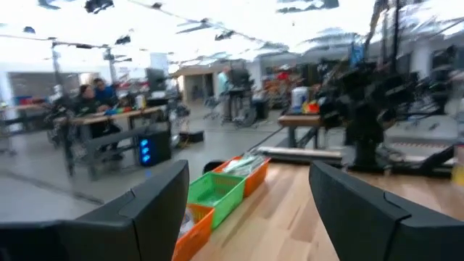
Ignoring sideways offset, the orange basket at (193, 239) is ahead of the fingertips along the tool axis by 8 inches.
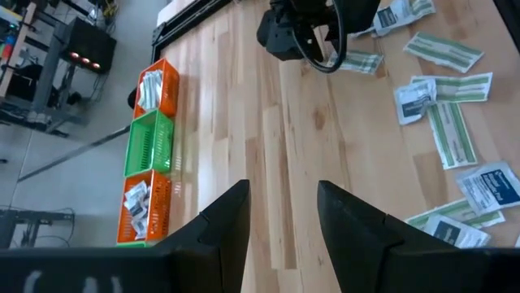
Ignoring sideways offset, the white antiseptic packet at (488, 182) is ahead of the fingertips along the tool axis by 6 inches.
